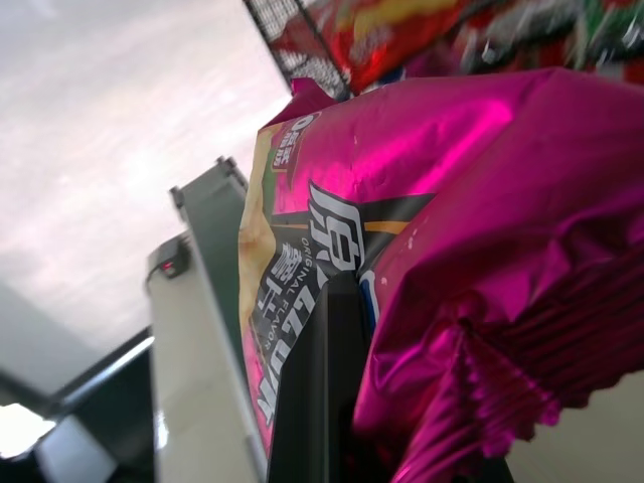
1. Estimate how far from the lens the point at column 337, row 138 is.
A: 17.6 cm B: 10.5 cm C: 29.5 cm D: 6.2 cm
B
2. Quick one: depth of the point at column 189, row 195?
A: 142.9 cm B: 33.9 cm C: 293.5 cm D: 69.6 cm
D
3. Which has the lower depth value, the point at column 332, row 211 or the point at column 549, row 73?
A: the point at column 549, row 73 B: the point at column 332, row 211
A
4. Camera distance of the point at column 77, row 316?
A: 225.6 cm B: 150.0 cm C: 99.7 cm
C
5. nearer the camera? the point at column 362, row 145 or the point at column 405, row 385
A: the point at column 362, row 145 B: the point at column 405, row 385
B
